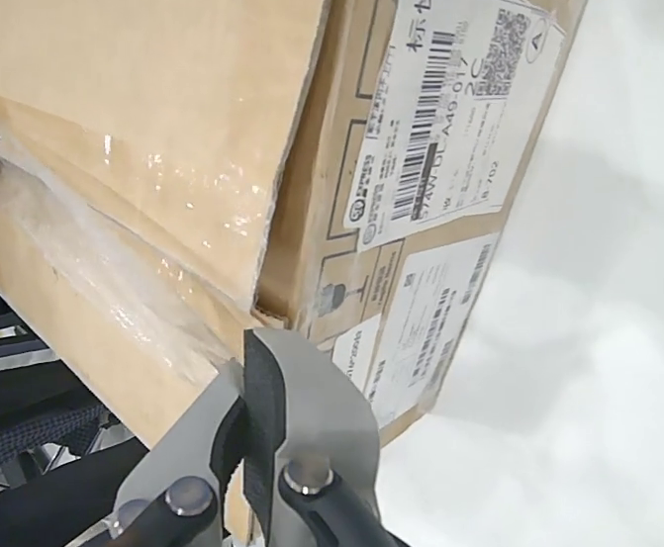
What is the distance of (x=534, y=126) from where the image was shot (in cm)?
23.0

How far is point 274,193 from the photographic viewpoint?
0.13 metres

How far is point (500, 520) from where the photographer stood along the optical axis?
0.949ft

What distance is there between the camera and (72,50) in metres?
0.18

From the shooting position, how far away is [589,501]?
0.26m

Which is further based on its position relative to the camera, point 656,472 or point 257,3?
point 656,472

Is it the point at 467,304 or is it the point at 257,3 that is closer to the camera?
the point at 257,3

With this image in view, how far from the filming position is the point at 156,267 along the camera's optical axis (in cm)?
17.5

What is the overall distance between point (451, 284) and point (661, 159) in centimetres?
9.9

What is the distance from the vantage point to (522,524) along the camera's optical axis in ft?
0.92

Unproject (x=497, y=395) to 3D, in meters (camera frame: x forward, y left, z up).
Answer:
(0.278, -0.093, -0.071)

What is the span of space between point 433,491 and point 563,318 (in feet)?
0.48

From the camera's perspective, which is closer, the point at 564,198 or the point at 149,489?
the point at 149,489

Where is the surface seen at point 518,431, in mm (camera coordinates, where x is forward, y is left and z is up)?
(274, -105, -91)

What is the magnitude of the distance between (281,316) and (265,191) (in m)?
0.04

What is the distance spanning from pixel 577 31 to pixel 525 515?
25.4 centimetres

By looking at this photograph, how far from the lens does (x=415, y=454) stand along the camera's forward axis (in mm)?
318

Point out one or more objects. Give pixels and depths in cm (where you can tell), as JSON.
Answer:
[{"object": "tape", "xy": [91, 244]}, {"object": "shipping label", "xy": [445, 106], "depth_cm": 16.3}, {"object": "box", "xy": [138, 17], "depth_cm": 15.1}]
